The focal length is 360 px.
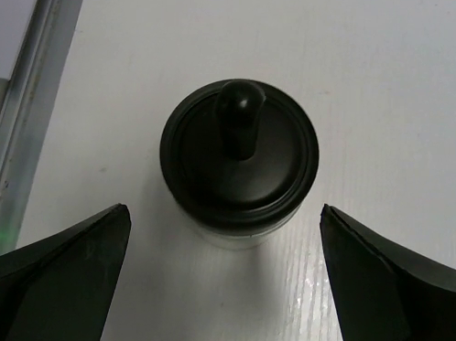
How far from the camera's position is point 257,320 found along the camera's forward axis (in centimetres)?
21.9

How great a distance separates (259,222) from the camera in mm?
134

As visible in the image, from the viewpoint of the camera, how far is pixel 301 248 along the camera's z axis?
230mm

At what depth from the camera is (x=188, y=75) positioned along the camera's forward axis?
263 millimetres

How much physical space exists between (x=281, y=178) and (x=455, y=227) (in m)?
0.170

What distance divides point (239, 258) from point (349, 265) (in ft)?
0.408

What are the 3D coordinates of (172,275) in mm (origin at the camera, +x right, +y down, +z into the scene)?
(-35, 66, 227)

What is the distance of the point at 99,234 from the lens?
12.0 cm

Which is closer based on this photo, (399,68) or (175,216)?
(175,216)

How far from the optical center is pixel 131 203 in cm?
23.9

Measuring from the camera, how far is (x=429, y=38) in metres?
0.271

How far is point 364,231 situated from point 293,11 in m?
0.220

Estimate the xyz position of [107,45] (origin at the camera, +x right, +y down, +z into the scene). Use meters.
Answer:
(-0.090, -0.094, 0.271)

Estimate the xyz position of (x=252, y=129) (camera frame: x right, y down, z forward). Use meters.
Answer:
(0.008, -0.013, 0.113)

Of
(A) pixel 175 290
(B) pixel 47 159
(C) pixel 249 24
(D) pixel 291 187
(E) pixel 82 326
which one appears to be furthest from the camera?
(C) pixel 249 24

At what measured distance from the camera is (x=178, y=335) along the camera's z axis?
0.217 meters

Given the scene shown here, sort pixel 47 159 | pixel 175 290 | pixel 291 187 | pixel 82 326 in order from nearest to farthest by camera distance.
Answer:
pixel 82 326
pixel 291 187
pixel 175 290
pixel 47 159

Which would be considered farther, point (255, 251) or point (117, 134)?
point (117, 134)

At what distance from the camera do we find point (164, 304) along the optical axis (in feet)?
0.729

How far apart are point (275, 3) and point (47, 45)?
0.180 metres

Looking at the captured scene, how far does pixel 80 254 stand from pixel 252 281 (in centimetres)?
14.1

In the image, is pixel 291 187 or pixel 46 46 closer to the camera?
pixel 291 187

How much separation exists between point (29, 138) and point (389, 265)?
25.6 cm
